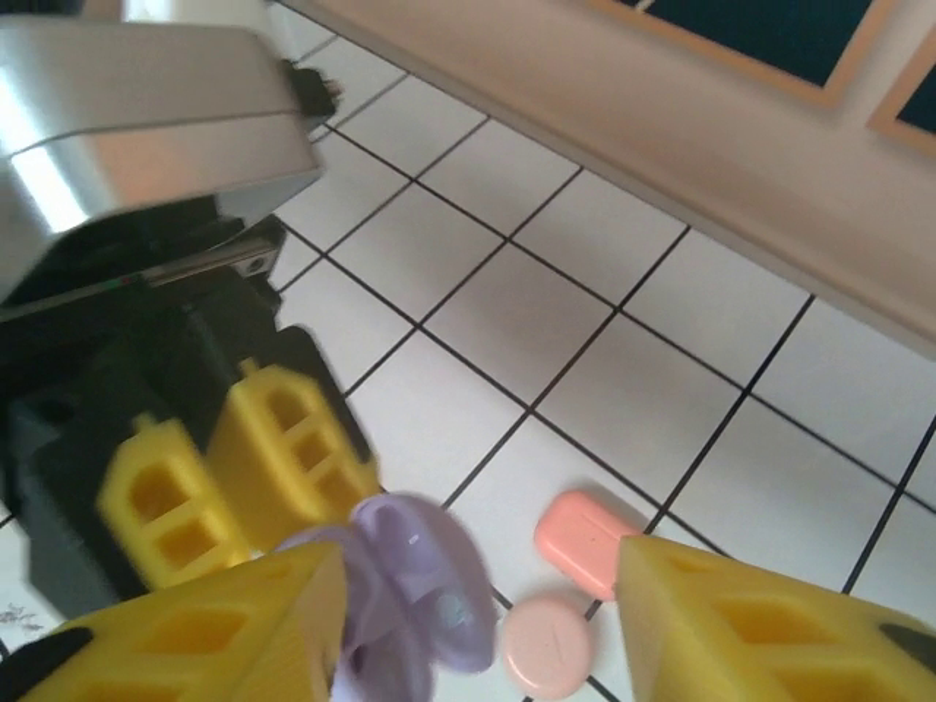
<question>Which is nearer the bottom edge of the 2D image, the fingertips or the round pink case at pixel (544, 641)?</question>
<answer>The round pink case at pixel (544, 641)</answer>
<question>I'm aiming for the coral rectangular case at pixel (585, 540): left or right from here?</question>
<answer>Right</answer>
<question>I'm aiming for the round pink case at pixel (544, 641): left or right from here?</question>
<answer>Right</answer>
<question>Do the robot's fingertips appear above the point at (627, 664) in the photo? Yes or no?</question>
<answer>Yes</answer>
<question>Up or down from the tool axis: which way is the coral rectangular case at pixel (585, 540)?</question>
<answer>Down</answer>
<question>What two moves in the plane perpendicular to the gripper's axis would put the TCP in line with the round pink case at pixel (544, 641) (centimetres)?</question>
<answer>Right: 3.7 centimetres and down: 18.7 centimetres</answer>
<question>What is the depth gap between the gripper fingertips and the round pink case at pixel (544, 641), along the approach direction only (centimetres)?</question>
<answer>12.9 centimetres</answer>
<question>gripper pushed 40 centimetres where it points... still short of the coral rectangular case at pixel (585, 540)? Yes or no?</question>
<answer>No</answer>
